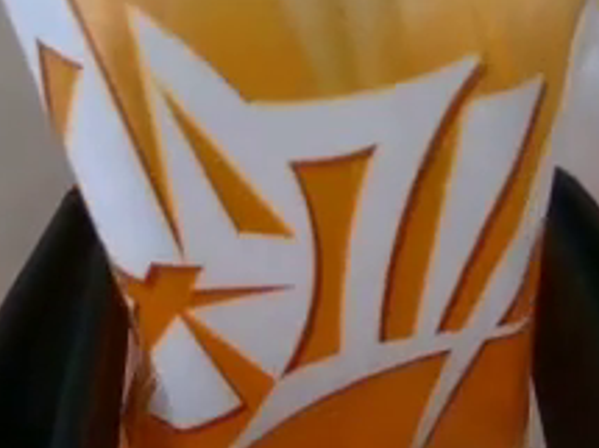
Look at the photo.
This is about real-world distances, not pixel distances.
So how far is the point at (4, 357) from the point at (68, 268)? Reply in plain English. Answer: From the point at (4, 357) to the point at (68, 268) it is 14 millimetres.
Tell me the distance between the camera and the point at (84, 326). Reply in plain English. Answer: Seen from the camera, the point at (84, 326) lies at a depth of 92 millimetres.
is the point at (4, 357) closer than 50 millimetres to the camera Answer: No
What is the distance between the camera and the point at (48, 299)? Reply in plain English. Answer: From the lens, the point at (48, 299) is about 96 millimetres away.
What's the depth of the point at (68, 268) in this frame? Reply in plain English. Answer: The camera is separated from the point at (68, 268) by 100 millimetres.
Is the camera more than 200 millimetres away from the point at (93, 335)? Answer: No
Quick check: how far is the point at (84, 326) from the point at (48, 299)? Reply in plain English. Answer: Going straight from the point at (84, 326) to the point at (48, 299) covers 7 millimetres.
